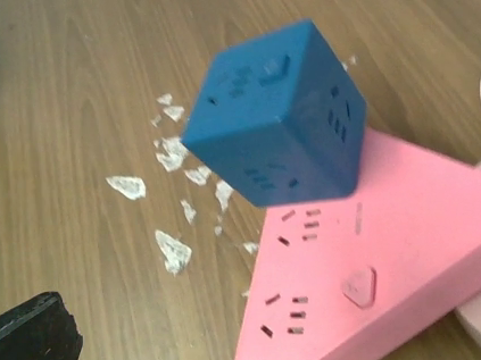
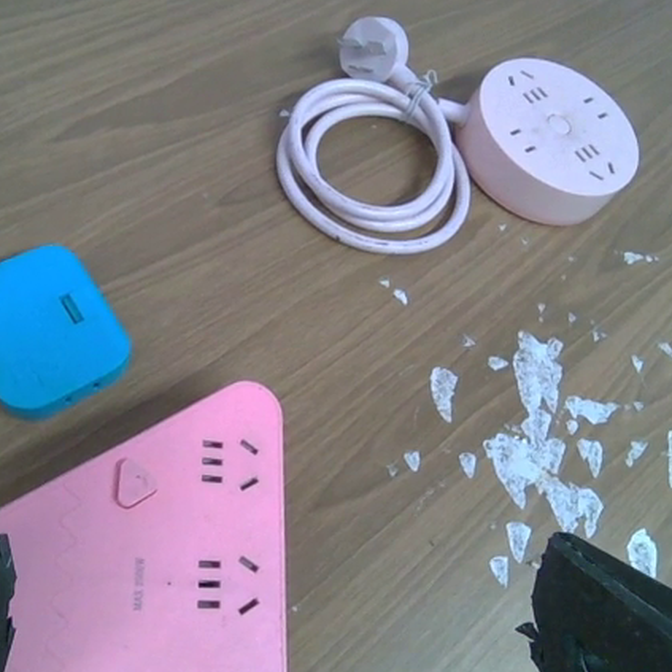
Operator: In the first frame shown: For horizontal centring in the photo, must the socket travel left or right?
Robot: Left
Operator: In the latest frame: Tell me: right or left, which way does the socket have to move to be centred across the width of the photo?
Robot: Left
